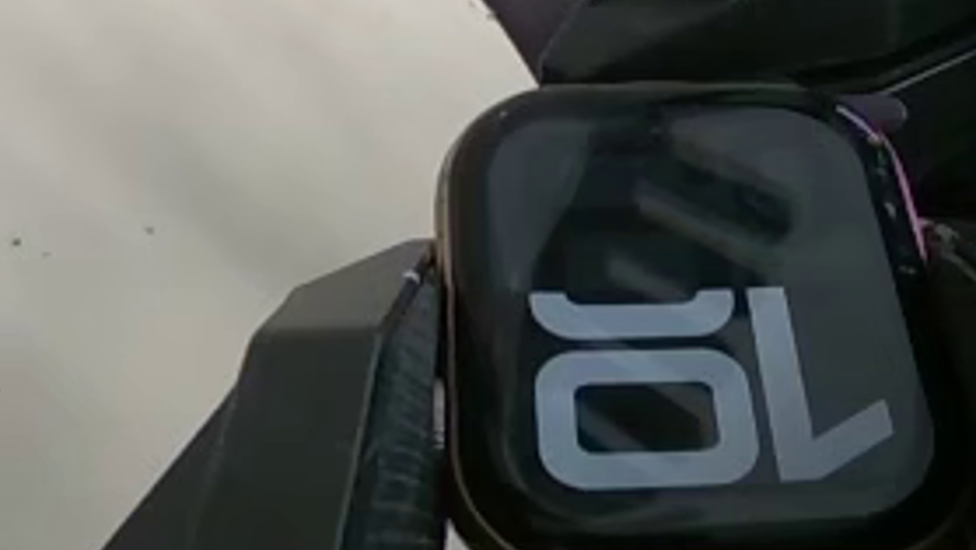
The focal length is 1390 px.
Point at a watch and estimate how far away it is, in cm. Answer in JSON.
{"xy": [701, 401], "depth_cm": 8.7}
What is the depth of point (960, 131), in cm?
12.9
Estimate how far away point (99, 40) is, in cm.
24.8
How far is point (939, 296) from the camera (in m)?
0.093
